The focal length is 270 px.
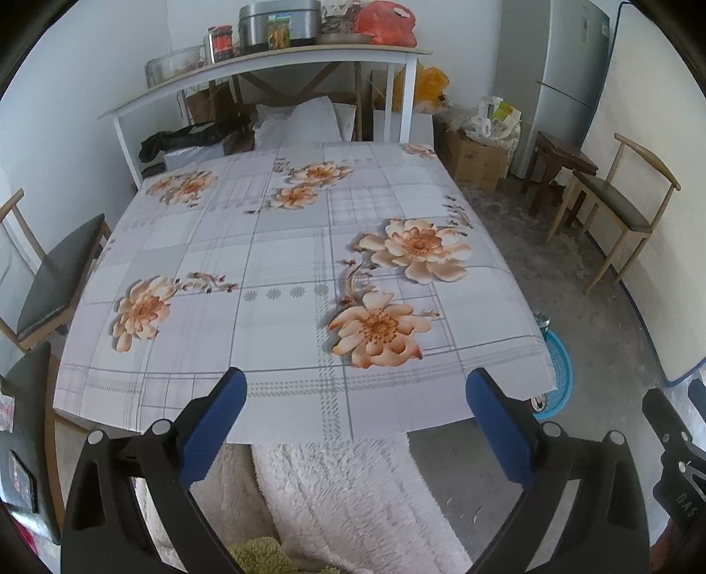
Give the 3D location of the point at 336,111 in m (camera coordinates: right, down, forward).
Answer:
(-0.089, -0.926, 1.132)

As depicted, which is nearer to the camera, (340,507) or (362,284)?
(340,507)

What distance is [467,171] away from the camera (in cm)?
127.4

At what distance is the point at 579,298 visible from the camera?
85.9 cm

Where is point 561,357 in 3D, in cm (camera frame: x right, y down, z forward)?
(49.1, 14.7, 49.4)

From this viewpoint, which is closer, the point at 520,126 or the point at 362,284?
the point at 362,284

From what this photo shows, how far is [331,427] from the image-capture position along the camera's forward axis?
0.183 metres

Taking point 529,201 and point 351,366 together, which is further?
point 529,201

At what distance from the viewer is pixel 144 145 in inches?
31.50

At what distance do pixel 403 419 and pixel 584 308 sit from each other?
112.2cm

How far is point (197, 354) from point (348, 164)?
406mm

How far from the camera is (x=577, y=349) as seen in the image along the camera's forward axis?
2.348ft

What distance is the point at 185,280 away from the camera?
0.907 ft

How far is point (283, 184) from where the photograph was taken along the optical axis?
412 mm

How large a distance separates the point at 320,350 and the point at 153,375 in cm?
16.7

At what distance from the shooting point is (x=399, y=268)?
285 millimetres

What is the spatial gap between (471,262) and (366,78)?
5.587 ft

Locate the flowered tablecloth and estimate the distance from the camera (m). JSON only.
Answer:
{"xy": [283, 265], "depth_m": 0.288}

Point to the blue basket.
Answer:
(558, 375)
